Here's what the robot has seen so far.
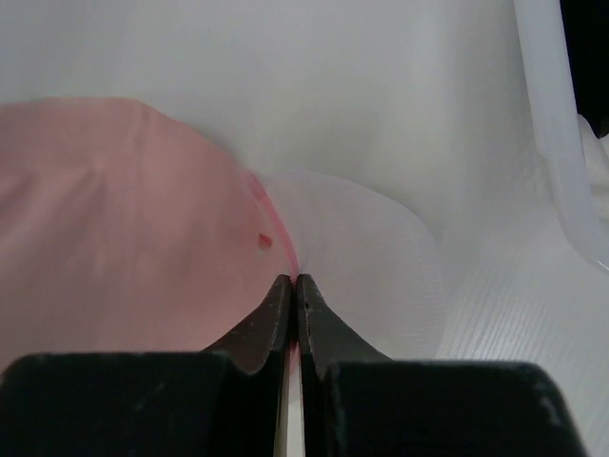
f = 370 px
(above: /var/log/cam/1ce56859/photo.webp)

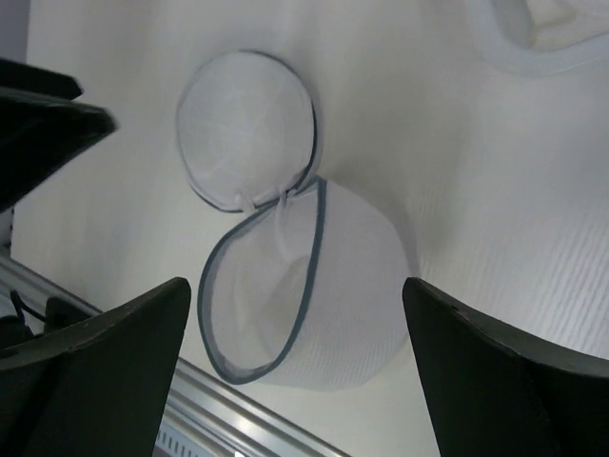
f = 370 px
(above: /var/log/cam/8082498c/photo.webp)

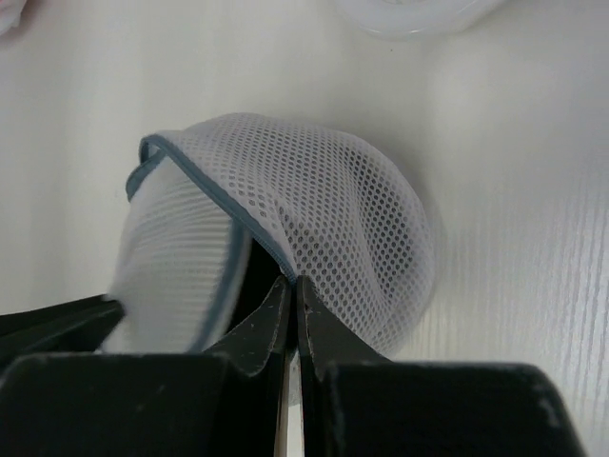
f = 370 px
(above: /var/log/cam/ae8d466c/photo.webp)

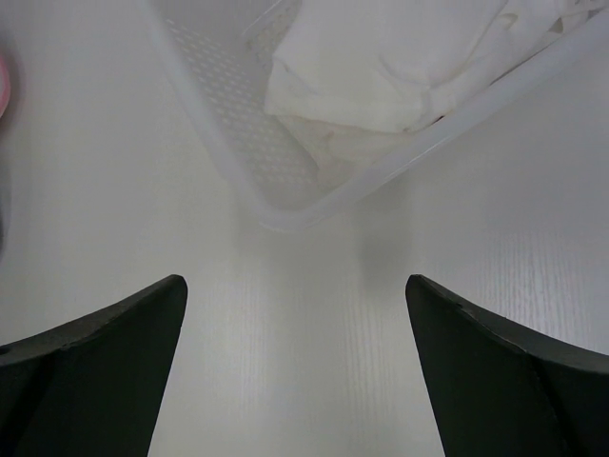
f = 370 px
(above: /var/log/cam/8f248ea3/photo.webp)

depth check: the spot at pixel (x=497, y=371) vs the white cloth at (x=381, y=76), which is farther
The white cloth at (x=381, y=76), I'd say.

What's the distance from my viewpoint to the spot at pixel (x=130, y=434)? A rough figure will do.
0.10 m from the camera.

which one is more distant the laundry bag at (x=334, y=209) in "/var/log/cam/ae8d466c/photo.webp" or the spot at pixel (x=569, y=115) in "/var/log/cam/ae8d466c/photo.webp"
The spot at pixel (x=569, y=115) in "/var/log/cam/ae8d466c/photo.webp", it's more distant.

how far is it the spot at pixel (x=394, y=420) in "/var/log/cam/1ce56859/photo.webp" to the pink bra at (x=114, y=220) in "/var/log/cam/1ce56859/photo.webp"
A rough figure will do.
About 0.34 m, straight-line.

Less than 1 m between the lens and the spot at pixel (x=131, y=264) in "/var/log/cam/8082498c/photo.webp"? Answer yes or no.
Yes

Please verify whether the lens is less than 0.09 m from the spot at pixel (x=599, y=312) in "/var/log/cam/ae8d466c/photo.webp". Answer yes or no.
No

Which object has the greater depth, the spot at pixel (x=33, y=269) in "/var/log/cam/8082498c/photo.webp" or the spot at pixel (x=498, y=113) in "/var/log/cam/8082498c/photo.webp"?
the spot at pixel (x=33, y=269) in "/var/log/cam/8082498c/photo.webp"

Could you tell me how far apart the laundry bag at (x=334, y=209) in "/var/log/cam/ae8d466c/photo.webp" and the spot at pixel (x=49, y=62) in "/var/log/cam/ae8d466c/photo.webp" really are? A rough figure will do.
Roughly 0.44 m.

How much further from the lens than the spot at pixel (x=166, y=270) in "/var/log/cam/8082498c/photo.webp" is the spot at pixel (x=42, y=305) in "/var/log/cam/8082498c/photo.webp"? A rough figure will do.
Estimated 0.12 m.

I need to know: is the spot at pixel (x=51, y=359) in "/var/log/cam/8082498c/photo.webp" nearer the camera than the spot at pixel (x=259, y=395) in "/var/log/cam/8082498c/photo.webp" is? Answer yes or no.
Yes

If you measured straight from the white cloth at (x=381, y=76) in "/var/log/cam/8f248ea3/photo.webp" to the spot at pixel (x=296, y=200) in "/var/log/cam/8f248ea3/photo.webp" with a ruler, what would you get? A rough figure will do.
roughly 0.10 m

